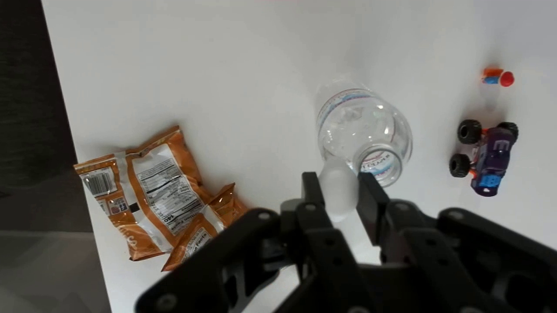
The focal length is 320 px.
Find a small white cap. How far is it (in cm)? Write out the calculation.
Pixel: (338, 194)
Edge pixels: (332, 156), (347, 216)
Span in pixels = √((347 - 332)² + (216 - 156)²) = 62 px
True span ≈ 3.3 cm
Depth = focal length · true span / span in pixels = 320 · 3.3 / 62 = 17.0 cm
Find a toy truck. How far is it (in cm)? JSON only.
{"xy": [491, 154], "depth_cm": 32.6}
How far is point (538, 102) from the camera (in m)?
0.347
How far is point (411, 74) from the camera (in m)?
0.342
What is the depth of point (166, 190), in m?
0.365
